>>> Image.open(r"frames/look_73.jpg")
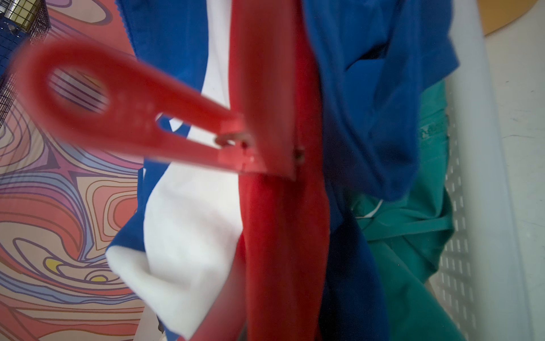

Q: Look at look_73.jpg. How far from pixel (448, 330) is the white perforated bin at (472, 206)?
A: 0.053 m
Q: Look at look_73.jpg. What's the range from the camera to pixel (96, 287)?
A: 0.522 m
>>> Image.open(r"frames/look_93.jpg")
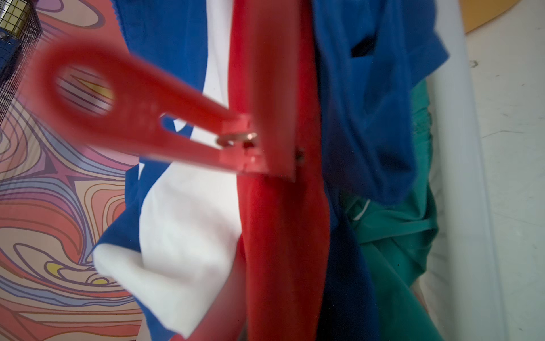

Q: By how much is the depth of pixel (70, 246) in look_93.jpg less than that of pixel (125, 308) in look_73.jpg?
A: 0.078 m
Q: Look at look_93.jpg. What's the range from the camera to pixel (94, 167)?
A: 0.507 m
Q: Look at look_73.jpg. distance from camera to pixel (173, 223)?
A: 0.111 m
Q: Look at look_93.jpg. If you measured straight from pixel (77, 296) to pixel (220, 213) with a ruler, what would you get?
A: 0.692 m
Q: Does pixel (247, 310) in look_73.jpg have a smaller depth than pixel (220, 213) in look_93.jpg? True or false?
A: True
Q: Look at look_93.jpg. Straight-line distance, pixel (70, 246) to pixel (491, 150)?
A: 0.797 m
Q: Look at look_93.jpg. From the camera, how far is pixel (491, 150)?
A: 0.150 m
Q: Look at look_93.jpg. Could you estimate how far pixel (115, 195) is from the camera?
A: 0.539 m
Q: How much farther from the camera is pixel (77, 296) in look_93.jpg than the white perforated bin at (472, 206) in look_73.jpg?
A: 0.413 m
